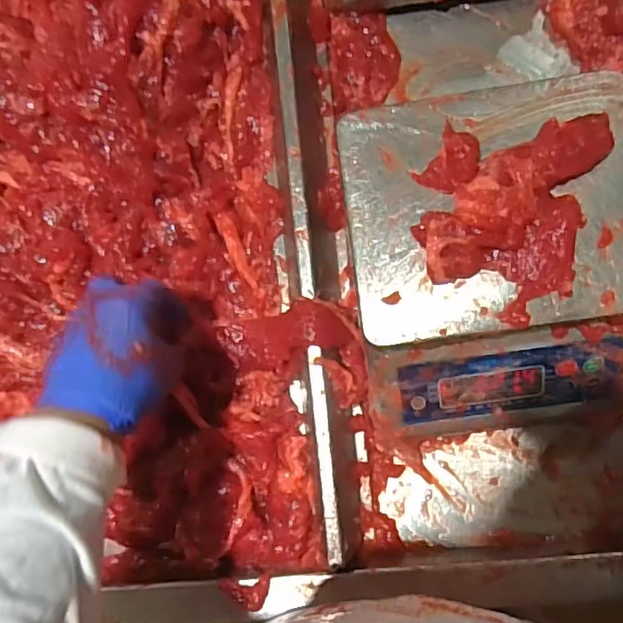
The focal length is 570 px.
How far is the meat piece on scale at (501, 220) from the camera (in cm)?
40.2
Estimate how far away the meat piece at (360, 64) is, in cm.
55.7
